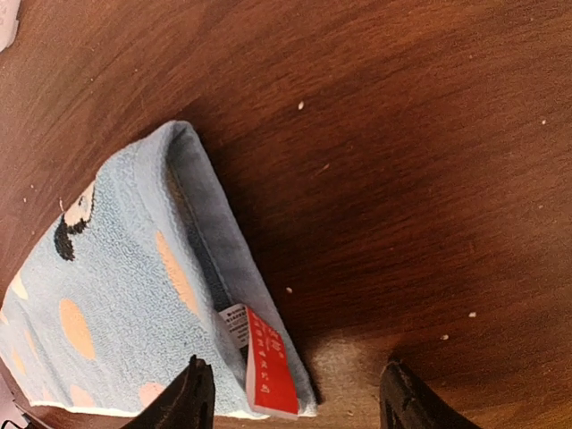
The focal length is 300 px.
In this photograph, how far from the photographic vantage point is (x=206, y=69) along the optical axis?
9.8 cm

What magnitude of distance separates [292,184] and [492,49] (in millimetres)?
76

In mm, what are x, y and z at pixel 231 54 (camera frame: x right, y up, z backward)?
(-21, 54, -94)

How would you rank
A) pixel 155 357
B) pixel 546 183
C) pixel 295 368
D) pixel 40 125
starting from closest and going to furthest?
pixel 546 183, pixel 295 368, pixel 155 357, pixel 40 125

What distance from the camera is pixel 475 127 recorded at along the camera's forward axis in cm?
7.3

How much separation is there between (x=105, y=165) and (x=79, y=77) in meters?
0.071

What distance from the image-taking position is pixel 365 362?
0.096m

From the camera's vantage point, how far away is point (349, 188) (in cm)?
8.9

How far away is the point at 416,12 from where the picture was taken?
0.072 meters

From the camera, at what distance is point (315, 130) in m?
0.089

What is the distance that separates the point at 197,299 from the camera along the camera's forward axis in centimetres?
9.1

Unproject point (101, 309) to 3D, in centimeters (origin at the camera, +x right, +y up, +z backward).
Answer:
(-9.9, -5.1, -13.2)

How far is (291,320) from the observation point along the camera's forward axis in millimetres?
103

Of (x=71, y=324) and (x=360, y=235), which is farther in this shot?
(x=71, y=324)

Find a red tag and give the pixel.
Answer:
(269, 362)

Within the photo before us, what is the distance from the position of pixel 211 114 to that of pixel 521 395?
0.514 feet

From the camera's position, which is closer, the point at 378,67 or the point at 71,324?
the point at 378,67

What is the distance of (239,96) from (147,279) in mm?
80
